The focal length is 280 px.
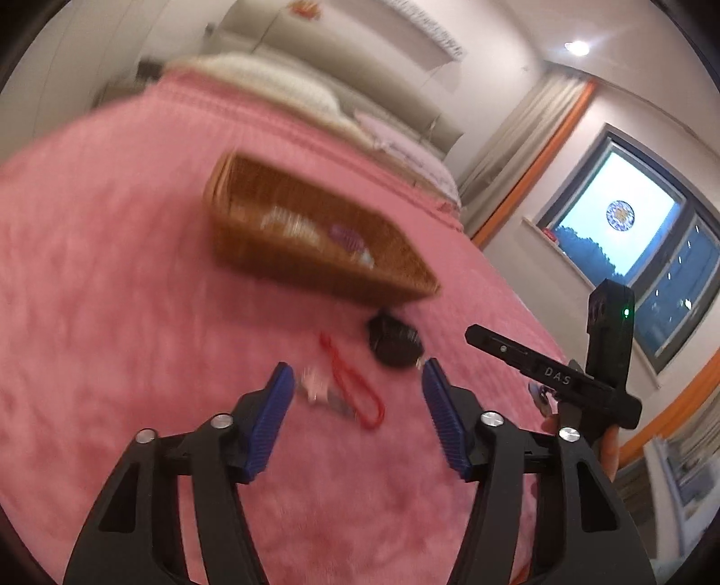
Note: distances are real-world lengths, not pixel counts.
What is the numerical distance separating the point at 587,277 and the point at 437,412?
2.137m

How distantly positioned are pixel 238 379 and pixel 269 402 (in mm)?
91

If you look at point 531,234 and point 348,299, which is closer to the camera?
point 348,299

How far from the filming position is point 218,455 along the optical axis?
0.061 metres

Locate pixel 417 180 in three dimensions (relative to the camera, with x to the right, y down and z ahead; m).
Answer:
(0.304, -0.616, 1.352)

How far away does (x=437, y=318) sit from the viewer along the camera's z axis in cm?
41.7

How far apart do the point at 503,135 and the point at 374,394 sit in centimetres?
261.1

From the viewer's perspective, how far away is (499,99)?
69.34 inches

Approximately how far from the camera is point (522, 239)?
1853 millimetres

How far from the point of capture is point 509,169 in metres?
1.868

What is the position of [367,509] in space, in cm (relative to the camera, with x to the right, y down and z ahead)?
(0.5, 14.2, 14.5)

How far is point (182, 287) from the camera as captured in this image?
0.615 feet

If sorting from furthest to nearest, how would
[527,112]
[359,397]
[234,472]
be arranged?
[527,112]
[359,397]
[234,472]

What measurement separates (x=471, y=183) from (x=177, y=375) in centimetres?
253.0

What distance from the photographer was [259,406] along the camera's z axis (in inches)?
3.51

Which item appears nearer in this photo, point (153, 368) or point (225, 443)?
point (225, 443)

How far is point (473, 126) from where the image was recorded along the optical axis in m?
1.928

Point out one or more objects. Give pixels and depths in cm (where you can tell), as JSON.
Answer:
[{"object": "window", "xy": [630, 234]}, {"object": "wicker basket", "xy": [288, 266], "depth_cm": 24.0}, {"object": "red cord", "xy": [353, 383]}, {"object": "black bracelet", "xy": [395, 344]}]
